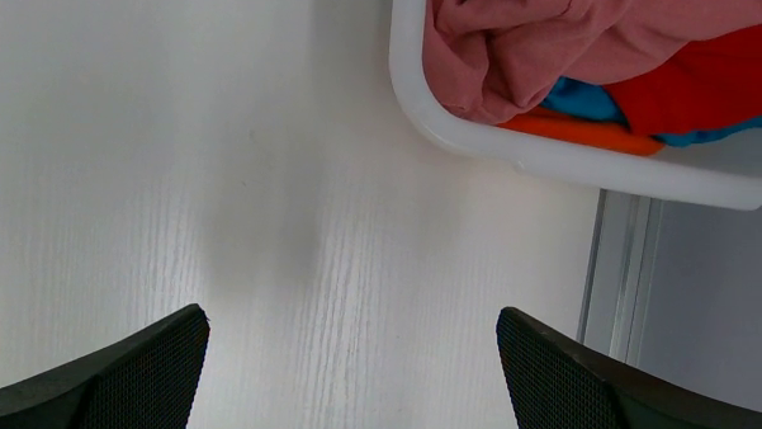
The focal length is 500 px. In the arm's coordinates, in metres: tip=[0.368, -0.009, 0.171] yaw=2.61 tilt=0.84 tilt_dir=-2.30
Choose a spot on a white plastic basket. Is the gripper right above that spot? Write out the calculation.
White plastic basket: at (718, 173)
Spot straight below the gripper: (299, 270)
Offset right in the image ≈ 0.194 m
Offset up in the image ≈ 0.053 m
Image right, in the arm's axes = (cos(yaw), sin(yaw)) = (cos(2.61), sin(2.61)) = (-0.862, 0.507)
Image up, in the arm's axes = (-sin(yaw), cos(yaw)) = (-0.507, -0.862)
Move = offset right × image right + offset up × image up = 0.194 × (-0.862, 0.507) + 0.053 × (-0.507, -0.862) = (-0.194, 0.053) m
New position = tip + move = (0.368, -0.009) + (-0.194, 0.053) = (0.174, 0.044) m
Distance to move = √((-0.194)² + 0.053²) = 0.201 m
Lined up (within 0.02 m)? 0.201 ≥ 0.02, so no
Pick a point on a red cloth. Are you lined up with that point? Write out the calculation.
Red cloth: at (706, 86)
Spot straight below the gripper: (299, 270)
Offset right in the image ≈ 0.192 m
Offset up in the image ≈ 0.096 m
Image right, in the arm's axes = (cos(yaw), sin(yaw)) = (cos(2.61), sin(2.61)) = (-0.862, 0.507)
Image up, in the arm's axes = (-sin(yaw), cos(yaw)) = (-0.507, -0.862)
Move = offset right × image right + offset up × image up = 0.192 × (-0.862, 0.507) + 0.096 × (-0.507, -0.862) = (-0.214, 0.015) m
New position = tip + move = (0.368, -0.009) + (-0.214, 0.015) = (0.154, 0.006) m
Distance to move = √((-0.214)² + 0.015²) = 0.215 m
Lined up (within 0.02 m)? 0.215 ≥ 0.02, so no
